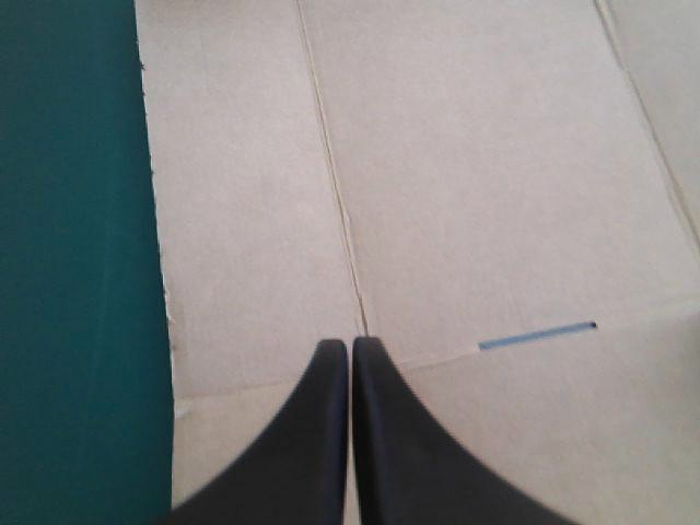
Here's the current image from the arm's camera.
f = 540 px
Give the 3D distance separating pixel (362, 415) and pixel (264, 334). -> About 20.8 centimetres, straight-line.
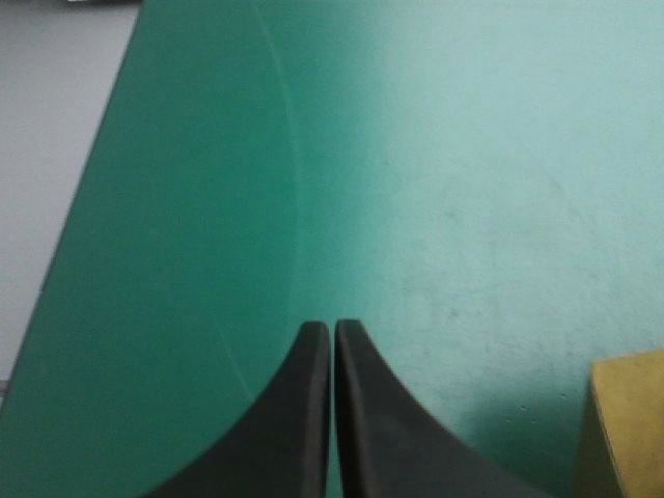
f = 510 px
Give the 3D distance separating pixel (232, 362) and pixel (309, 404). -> About 30.3 centimetres, straight-line.
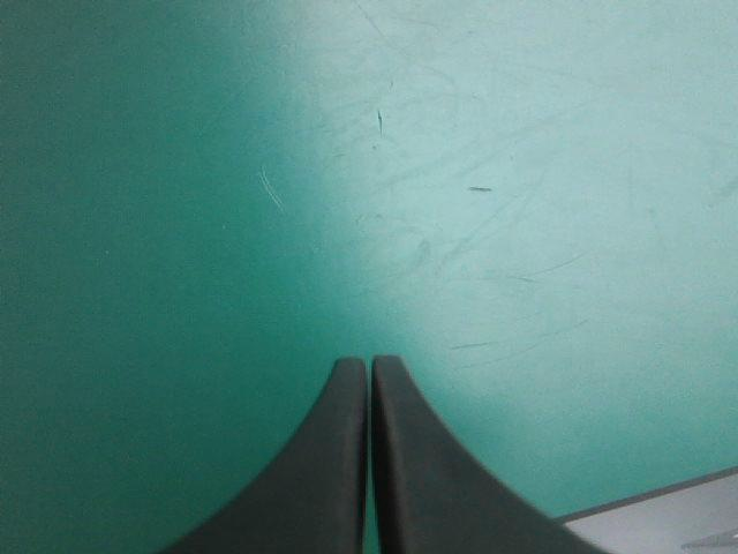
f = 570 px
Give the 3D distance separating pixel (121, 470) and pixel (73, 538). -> About 3.0 centimetres, straight-line.
